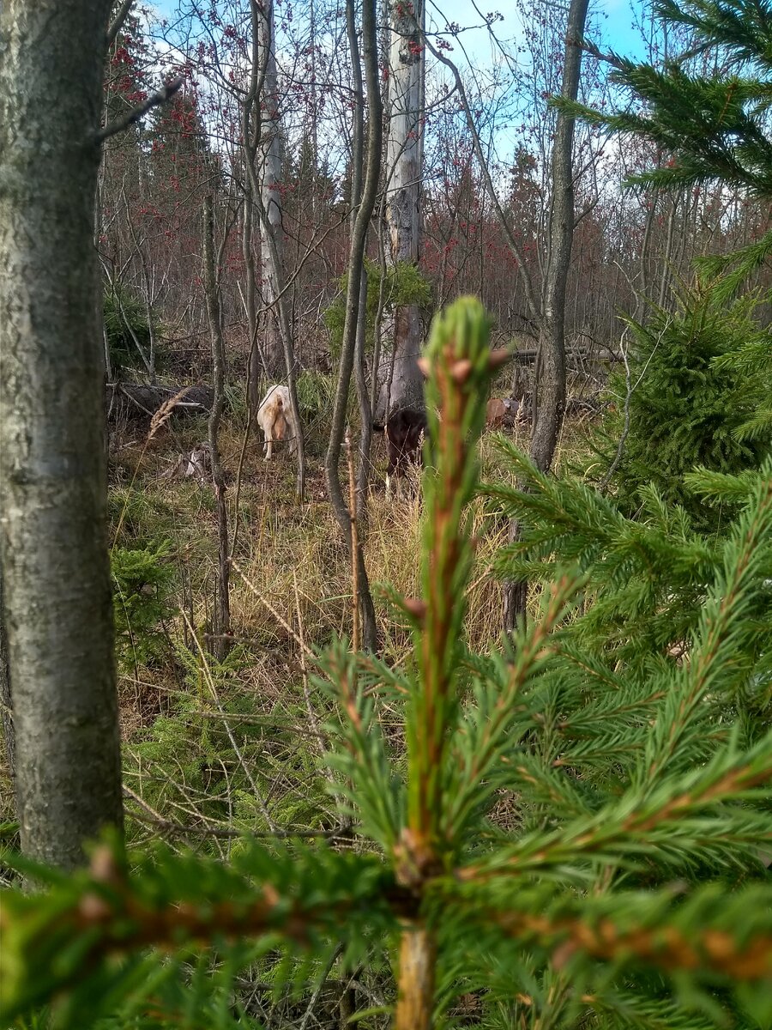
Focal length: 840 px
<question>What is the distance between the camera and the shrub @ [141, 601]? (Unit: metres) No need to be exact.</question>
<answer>3.9</answer>
